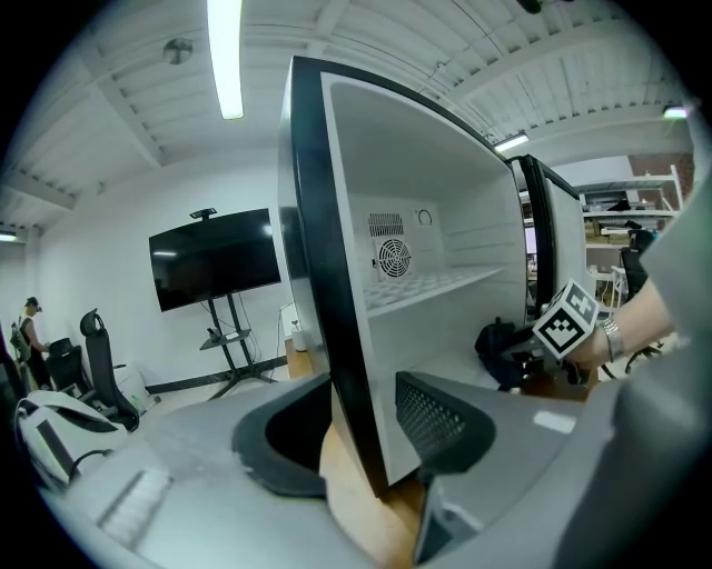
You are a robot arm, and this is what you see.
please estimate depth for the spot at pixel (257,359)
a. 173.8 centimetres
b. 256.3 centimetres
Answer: a. 173.8 centimetres
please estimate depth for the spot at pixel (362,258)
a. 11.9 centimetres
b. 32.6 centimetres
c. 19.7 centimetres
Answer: b. 32.6 centimetres
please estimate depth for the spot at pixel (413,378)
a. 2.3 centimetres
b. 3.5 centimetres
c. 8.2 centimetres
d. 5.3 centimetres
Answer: c. 8.2 centimetres
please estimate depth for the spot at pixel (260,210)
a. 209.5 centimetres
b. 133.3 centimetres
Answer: b. 133.3 centimetres
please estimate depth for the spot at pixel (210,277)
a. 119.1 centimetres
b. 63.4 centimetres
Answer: a. 119.1 centimetres
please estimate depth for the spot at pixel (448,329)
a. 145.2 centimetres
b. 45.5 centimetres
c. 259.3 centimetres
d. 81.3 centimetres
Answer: b. 45.5 centimetres
